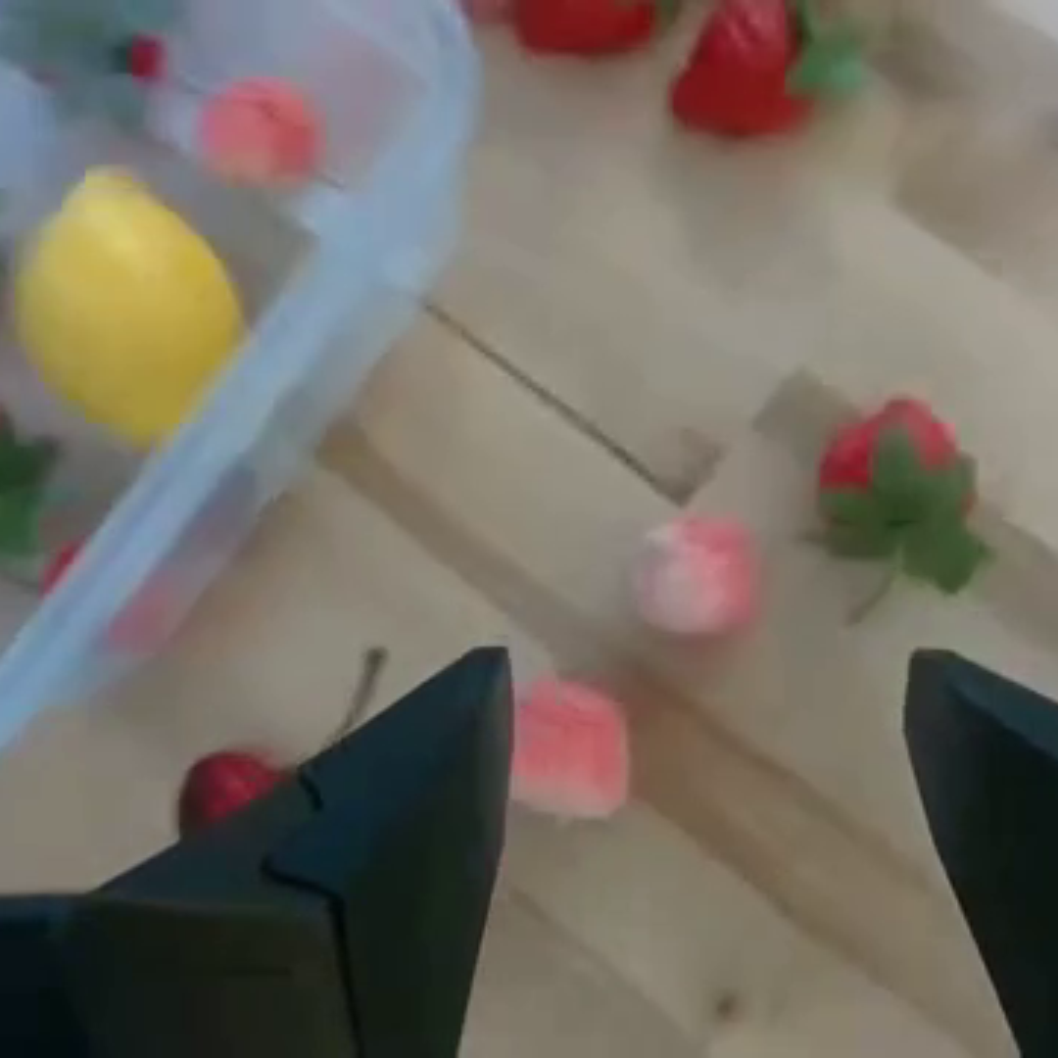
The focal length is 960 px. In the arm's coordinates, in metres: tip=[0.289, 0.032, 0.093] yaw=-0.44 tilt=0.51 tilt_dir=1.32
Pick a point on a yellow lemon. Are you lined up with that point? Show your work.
Yellow lemon: at (130, 318)
Spot straight below the gripper: (743, 681)
Gap right in the image: about -0.125 m
Gap up in the image: about 0.073 m
Image right, in the arm's axes = (cos(yaw), sin(yaw)) = (cos(-0.44), sin(-0.44)) = (0.905, -0.426)
Image up, in the arm's axes = (-sin(yaw), cos(yaw)) = (0.426, 0.905)
Move = gap right * image right + gap up * image up = -0.125 * (0.905, -0.426) + 0.073 * (0.426, 0.905) = (-0.082, 0.119) m
Goal = tip + move = (0.289, 0.032) + (-0.082, 0.119) = (0.207, 0.151) m
Length of the move = sqrt((-0.082)^2 + 0.119^2) = 0.145 m
Lined up (within 0.02 m)? 0.145 >= 0.02, so no
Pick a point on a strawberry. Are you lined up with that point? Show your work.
Strawberry: at (771, 60)
Spot straight below the gripper: (743, 681)
Gap right in the image: about 0.008 m
Gap up in the image: about 0.132 m
Image right, in the arm's axes = (cos(yaw), sin(yaw)) = (cos(-0.44), sin(-0.44)) = (0.905, -0.426)
Image up, in the arm's axes = (-sin(yaw), cos(yaw)) = (0.426, 0.905)
Move = gap right * image right + gap up * image up = 0.008 * (0.905, -0.426) + 0.132 * (0.426, 0.905) = (0.063, 0.116) m
Goal = tip + move = (0.289, 0.032) + (0.063, 0.116) = (0.352, 0.148) m
Length of the move = sqrt(0.063^2 + 0.116^2) = 0.132 m
Lined up (within 0.02 m)? 0.132 >= 0.02, so no
